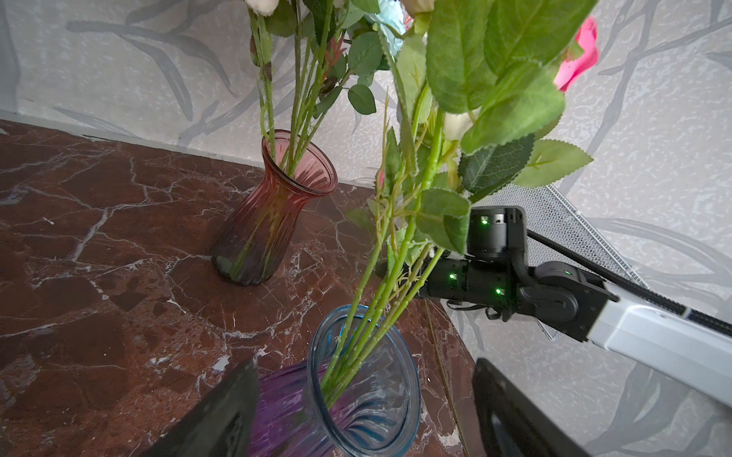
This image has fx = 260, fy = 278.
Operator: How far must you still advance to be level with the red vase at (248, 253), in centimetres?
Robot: 24.7 cm
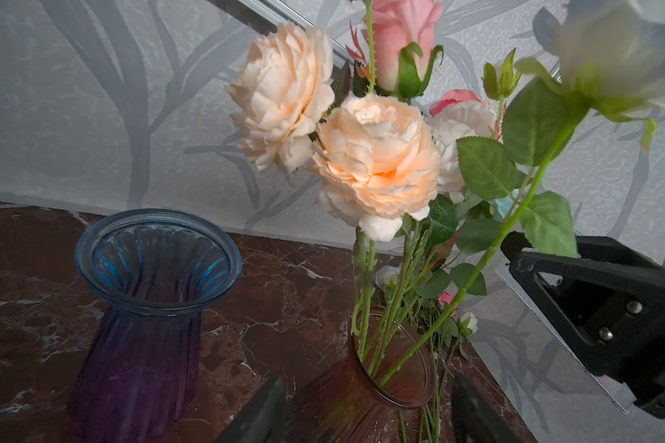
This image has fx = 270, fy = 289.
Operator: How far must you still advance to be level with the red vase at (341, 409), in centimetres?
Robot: 10.4 cm
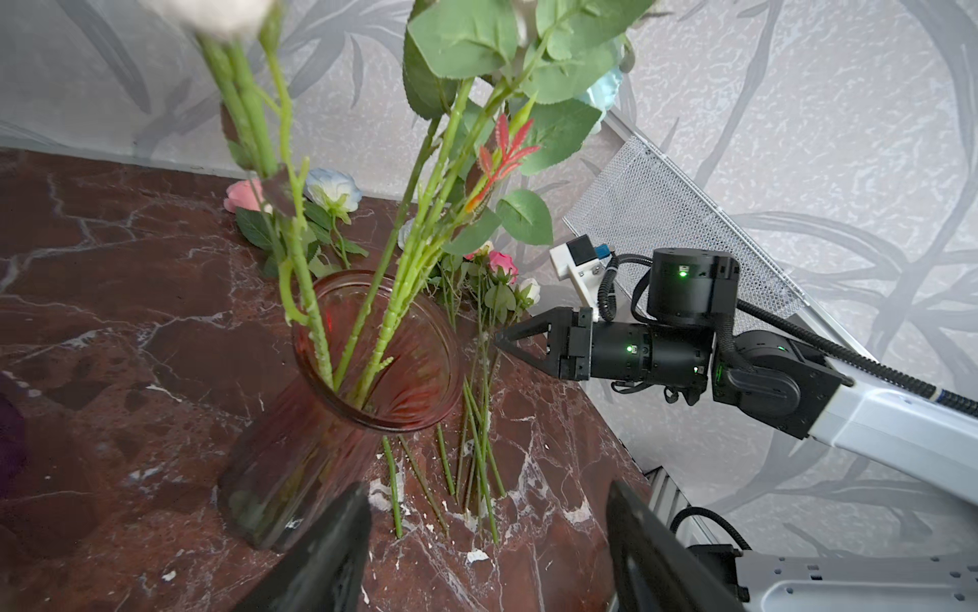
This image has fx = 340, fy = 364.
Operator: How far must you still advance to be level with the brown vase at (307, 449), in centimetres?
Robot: 8.6 cm
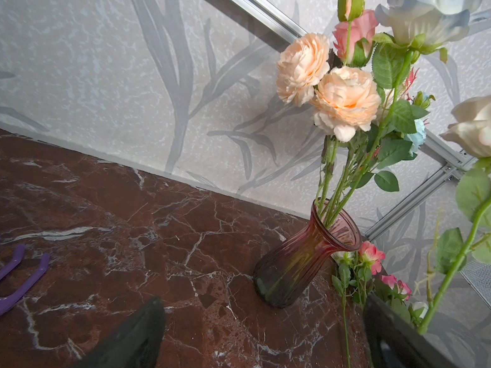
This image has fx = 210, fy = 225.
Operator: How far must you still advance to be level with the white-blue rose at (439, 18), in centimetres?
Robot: 17.8 cm
